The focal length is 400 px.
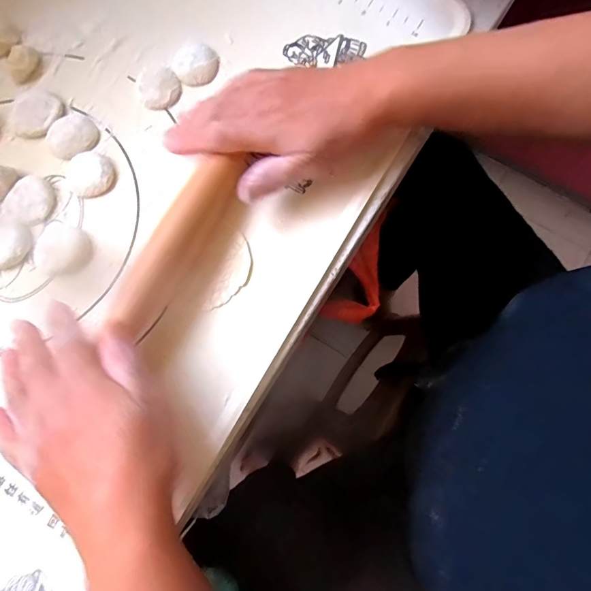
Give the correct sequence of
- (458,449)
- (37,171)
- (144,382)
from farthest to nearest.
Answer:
(37,171) → (458,449) → (144,382)

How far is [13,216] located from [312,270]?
23.6cm

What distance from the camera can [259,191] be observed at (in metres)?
0.275

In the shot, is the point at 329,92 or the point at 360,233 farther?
the point at 360,233

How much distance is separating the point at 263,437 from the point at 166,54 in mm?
922

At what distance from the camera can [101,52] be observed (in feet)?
1.125

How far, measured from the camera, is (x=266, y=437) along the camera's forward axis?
1.053m

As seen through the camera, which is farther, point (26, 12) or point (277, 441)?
point (277, 441)

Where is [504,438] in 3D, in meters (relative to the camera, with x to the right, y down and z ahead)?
(0.125, 0.086, 0.237)

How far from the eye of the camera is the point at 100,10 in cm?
35.3

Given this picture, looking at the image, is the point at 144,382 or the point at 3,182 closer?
the point at 144,382

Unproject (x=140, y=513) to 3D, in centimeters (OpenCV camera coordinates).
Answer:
(-7.6, 10.6, 19.3)

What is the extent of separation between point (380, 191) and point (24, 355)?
10.77 inches

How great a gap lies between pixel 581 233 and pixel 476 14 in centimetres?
107.2

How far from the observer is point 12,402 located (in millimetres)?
235

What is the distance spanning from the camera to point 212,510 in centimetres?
37.6

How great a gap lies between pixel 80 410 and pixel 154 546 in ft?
0.268

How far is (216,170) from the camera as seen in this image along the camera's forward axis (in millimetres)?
286

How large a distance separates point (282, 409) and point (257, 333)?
0.835 m

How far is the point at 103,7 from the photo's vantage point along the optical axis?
353 mm

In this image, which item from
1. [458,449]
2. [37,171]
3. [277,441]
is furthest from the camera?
[277,441]

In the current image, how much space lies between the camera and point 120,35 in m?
0.346

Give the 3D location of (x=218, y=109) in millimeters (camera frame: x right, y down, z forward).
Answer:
(-56, -136, 289)
